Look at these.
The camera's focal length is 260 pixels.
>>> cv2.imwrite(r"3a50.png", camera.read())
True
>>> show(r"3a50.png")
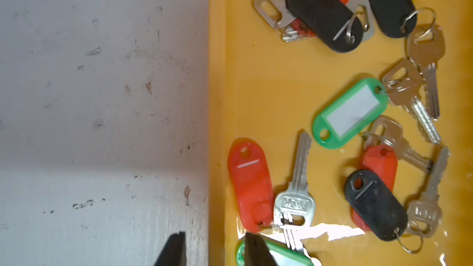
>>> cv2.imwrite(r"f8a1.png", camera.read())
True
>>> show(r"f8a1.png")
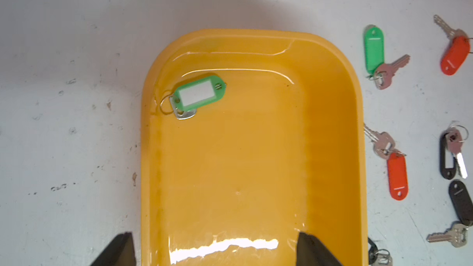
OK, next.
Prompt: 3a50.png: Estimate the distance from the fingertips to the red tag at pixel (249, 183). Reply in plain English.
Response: approx 5.8 centimetres

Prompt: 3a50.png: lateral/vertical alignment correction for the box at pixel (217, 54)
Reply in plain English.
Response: Move the gripper 0.2 centimetres right and 6.2 centimetres up.

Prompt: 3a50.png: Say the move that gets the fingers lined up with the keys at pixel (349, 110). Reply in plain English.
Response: The move is 8.0 centimetres right and 1.5 centimetres up.

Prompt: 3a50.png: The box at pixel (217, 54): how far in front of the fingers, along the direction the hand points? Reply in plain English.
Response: 2.3 centimetres along the approach axis.

